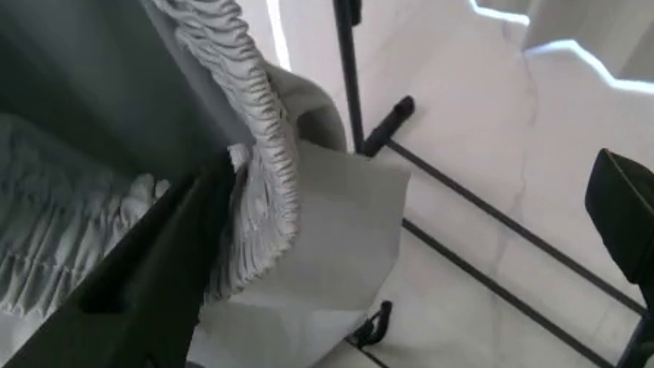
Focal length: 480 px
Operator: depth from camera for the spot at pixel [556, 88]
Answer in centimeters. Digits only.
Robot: 115.5
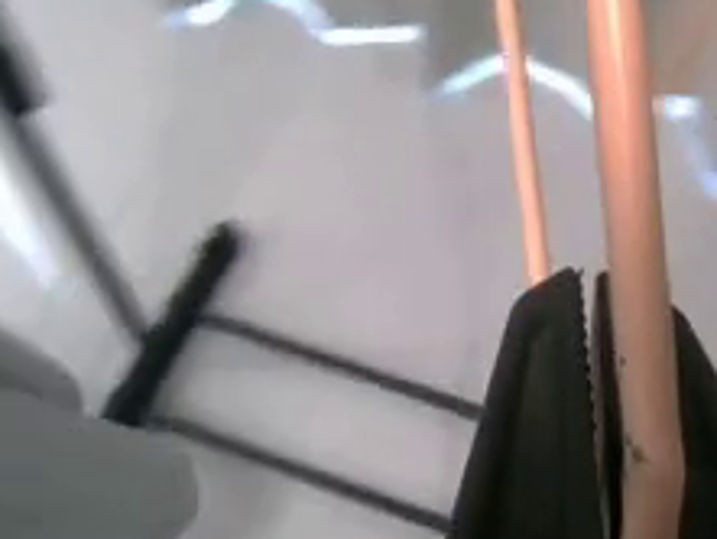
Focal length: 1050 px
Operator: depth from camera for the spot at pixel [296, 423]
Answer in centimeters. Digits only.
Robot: 125.1
